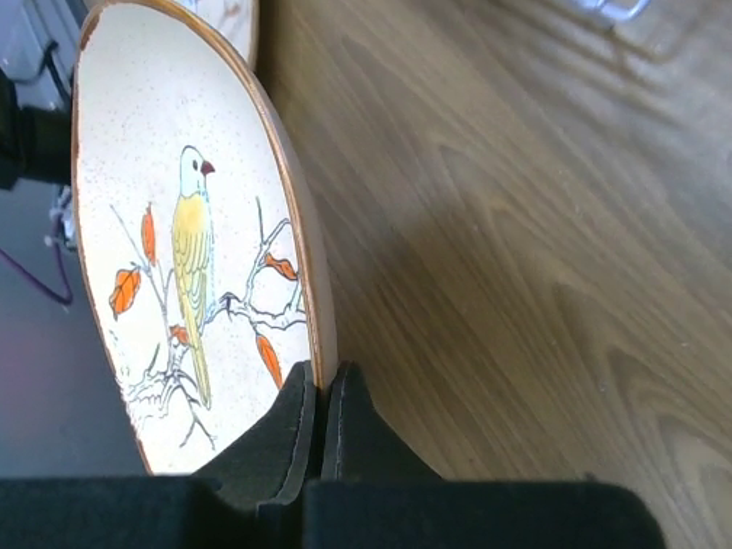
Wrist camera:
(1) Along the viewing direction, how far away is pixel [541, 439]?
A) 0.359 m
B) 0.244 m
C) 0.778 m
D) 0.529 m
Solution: B)
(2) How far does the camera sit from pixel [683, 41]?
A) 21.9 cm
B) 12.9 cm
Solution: A)
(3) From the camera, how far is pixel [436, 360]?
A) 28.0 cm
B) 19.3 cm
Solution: A)
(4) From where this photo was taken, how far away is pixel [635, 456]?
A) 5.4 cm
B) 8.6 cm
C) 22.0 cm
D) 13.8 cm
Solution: C)
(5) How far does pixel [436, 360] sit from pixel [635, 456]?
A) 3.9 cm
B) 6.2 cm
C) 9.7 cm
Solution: C)
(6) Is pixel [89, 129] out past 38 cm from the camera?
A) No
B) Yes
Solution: A)
